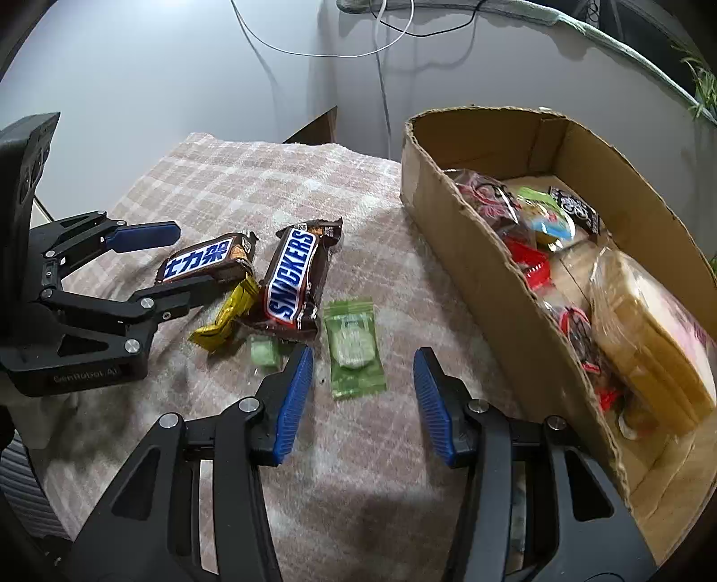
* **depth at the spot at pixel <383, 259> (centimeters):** 15.4
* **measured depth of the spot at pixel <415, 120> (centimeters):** 12.9
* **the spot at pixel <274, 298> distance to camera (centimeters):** 12.6
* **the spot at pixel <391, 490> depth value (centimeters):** 9.1
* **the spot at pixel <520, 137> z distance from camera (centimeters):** 15.9
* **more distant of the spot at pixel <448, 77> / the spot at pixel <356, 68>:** spot at pixel <356, 68>
